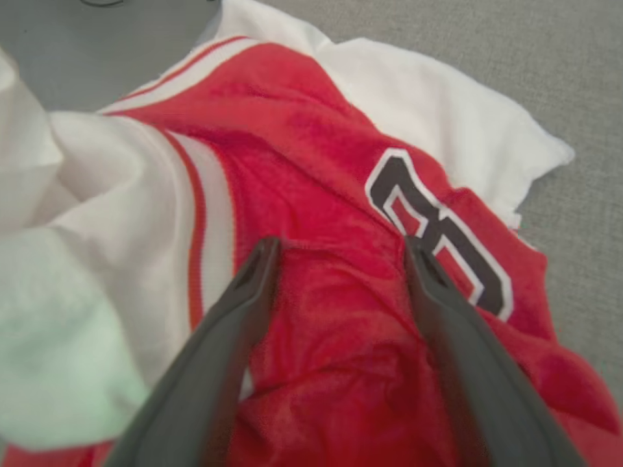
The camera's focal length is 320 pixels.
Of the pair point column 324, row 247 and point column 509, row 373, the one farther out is point column 324, row 247.
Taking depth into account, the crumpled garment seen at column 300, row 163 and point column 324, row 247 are 3 centimetres apart.
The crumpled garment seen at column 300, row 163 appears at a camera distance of 12 centimetres.
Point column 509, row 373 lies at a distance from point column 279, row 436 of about 6 centimetres.
